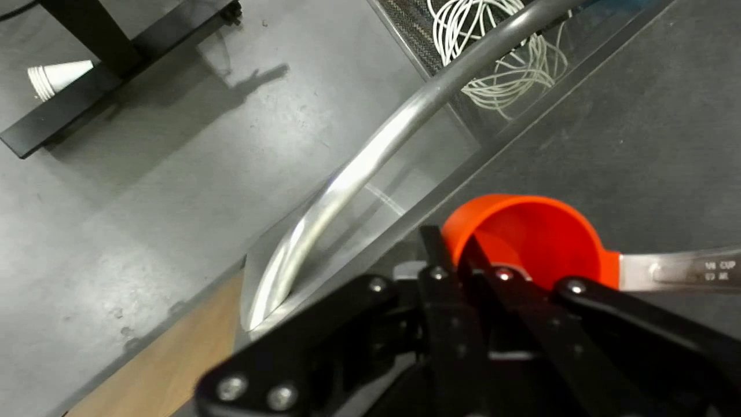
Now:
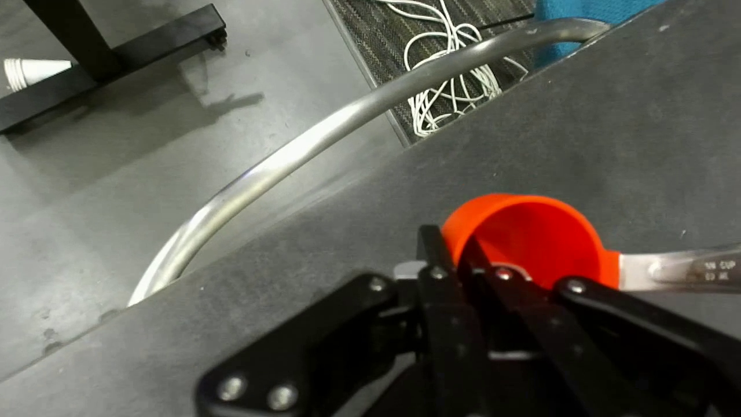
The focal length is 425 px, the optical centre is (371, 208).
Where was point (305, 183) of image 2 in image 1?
[343, 152]
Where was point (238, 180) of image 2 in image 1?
[333, 183]
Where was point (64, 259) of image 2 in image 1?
[125, 259]
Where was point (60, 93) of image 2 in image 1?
[88, 96]
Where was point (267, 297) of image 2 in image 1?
hidden
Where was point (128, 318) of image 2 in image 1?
hidden
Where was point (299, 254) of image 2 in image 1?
hidden
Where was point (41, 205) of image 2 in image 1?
[92, 210]
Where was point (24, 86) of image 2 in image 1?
[52, 94]
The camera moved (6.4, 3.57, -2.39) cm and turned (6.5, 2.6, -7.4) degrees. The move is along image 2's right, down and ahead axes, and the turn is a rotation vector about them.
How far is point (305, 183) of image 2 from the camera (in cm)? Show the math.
Match in image 1: (343, 152)
Lens distortion: small
Corrected for the turn = (343, 152) rotated by (-6.5, -2.6, 7.4) degrees = (328, 196)
Parallax in x = 328 - 305 = 23 px
Pixels from centre = 328 - 371 = -43 px
Depth = (focal length × move right - pixels from centre × move ahead) / parallax = (425 × 6.4 - (-43) × (-2.39)) / 23 = (2720 - 102.77) / 23 = 2617.23 / 23 = 113.8 cm
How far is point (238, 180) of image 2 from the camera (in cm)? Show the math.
Match in image 1: (333, 183)
Lens distortion: small
Corrected for the turn = (333, 183) rotated by (-6.5, -2.6, 7.4) degrees = (314, 225)
Parallax in x = 314 - 238 = 76 px
Pixels from centre = 314 - 371 = -57 px
Depth = (focal length × move right - pixels from centre × move ahead) / parallax = (425 × 6.4 - (-57) × (-2.39)) / 76 = (2720 - 136.23) / 76 = 2583.77 / 76 = 34.0 cm
